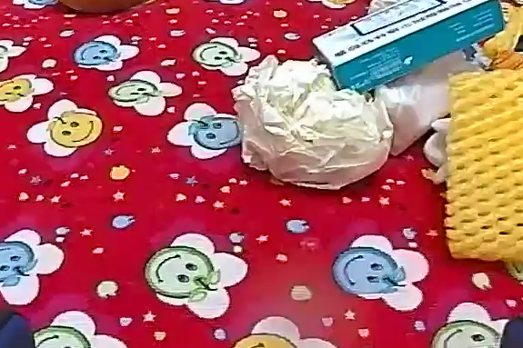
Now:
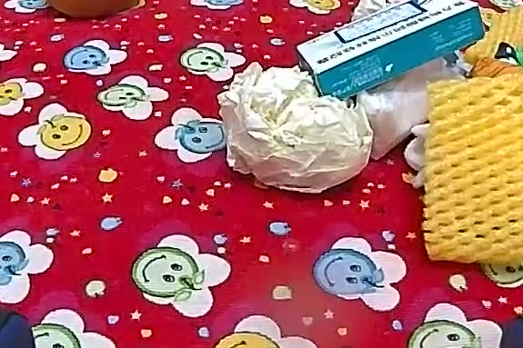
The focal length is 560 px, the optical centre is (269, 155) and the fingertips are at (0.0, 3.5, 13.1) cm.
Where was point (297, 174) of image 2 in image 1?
[315, 170]
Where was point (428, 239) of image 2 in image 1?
[451, 236]
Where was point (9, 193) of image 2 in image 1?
[18, 191]
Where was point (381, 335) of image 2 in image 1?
[403, 336]
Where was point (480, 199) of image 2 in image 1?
[504, 195]
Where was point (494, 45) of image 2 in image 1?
[513, 38]
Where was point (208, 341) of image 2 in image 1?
[225, 343]
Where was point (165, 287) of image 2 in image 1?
[180, 288]
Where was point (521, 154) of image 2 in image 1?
out of view
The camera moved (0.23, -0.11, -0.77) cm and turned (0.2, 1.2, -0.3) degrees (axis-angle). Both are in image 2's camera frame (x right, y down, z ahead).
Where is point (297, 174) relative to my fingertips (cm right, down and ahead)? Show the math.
Match in image 1: (315, 170)
Lens distortion: small
Corrected for the turn = (315, 170) rotated by (-0.2, -1.2, 0.3) degrees = (303, 172)
Shift in x = 303 - 297 = 6 px, too small to triangulate
Depth ≈ 24.2 cm
Right of the camera = (x - centre x) * depth / focal length = (297 - 269) * 24.2 / 560 = 1.2 cm
Down from the camera = (y - centre y) * depth / focal length = (174 - 155) * 24.2 / 560 = 0.8 cm
Offset = (right, down, depth) - fingertips = (1.2, 0.8, 24.2) - (0.0, 3.5, 13.1) = (1.2, -2.7, 11.1) cm
Would the fingertips close on that exact spot? no
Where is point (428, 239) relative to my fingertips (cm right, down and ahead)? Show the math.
Match in image 1: (451, 236)
Lens distortion: too large to triangulate
Depth ≈ 22.0 cm
Right of the camera ≈ 6.5 cm
Down from the camera ≈ 3.4 cm
Offset = (right, down, depth) - fingertips = (6.5, 3.4, 22.0) - (0.0, 3.5, 13.1) = (6.5, -0.1, 8.9) cm
Would the fingertips close on that exact spot? no
